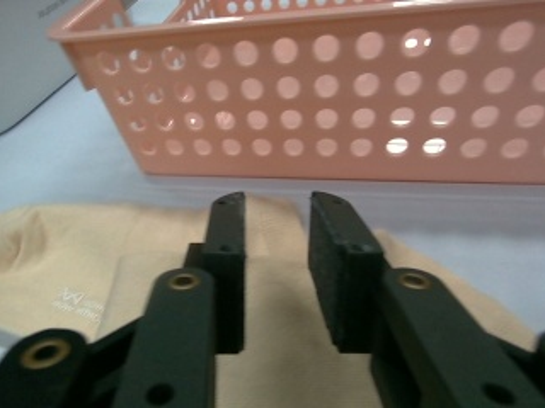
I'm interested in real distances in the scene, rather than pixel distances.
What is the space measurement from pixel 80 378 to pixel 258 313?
0.208 feet

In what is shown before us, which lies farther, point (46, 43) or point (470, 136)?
point (46, 43)

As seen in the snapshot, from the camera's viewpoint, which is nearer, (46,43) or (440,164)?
(440,164)

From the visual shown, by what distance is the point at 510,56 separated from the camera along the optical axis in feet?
0.419

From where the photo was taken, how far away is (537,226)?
0.154 meters

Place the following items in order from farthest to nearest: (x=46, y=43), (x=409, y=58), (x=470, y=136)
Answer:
(x=46, y=43) > (x=470, y=136) > (x=409, y=58)

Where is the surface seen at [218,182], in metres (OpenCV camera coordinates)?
(-0.028, -0.011, 0.194)

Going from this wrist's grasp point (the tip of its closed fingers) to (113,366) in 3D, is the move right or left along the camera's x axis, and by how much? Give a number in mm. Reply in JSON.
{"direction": "left", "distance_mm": 25}

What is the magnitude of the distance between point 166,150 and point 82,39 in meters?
0.061

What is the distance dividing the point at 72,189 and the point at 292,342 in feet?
0.539

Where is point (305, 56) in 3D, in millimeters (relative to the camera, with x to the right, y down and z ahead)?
(12, -54, 137)

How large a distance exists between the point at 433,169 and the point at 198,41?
0.373ft

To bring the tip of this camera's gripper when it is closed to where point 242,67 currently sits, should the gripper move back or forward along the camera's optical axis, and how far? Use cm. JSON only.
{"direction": "forward", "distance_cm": 3.1}

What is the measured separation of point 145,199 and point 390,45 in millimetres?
134

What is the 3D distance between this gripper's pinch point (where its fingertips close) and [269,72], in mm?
65

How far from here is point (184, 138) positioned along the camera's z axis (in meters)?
0.176

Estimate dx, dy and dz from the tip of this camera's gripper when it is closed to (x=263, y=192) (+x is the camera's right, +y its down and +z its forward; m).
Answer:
(-0.006, -0.012, 0.072)

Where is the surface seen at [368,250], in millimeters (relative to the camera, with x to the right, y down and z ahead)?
(17, 9, 69)

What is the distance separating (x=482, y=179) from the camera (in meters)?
0.170

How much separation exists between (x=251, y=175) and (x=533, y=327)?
0.127 m

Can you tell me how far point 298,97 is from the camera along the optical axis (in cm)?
15.1

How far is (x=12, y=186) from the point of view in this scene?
0.211 meters

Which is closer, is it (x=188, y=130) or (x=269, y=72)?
(x=269, y=72)

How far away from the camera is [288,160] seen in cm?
17.8

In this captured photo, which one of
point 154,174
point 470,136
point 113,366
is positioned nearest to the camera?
point 113,366

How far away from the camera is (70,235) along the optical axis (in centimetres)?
16.9

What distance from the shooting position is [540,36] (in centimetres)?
12.2
